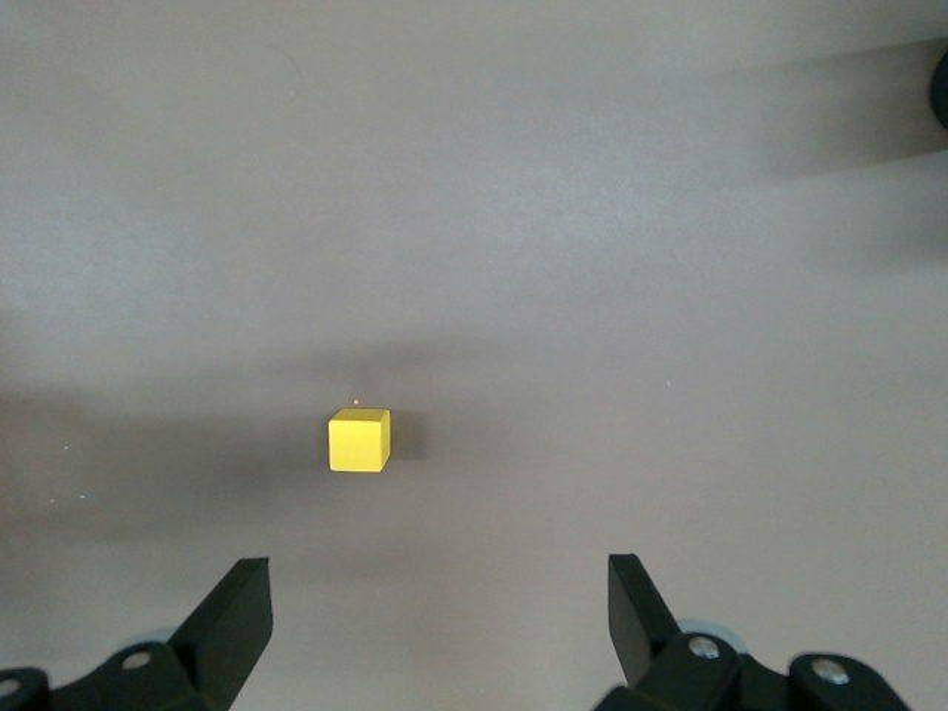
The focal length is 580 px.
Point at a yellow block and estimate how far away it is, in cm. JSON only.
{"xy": [360, 430], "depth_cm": 52.5}
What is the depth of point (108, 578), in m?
0.61
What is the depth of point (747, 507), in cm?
57.9
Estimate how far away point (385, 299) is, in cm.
55.8
